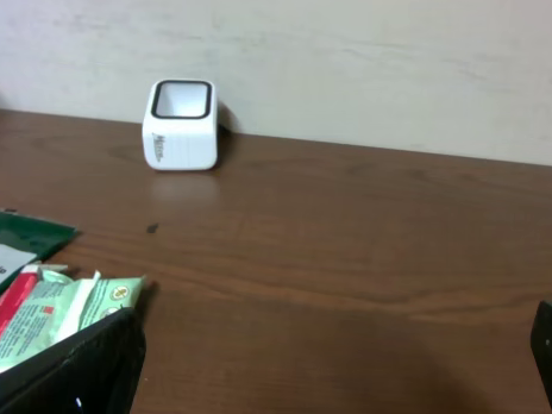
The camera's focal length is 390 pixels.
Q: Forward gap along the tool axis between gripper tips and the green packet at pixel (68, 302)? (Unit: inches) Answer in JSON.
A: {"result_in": 5.5}
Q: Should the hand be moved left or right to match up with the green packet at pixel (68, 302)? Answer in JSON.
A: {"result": "left"}
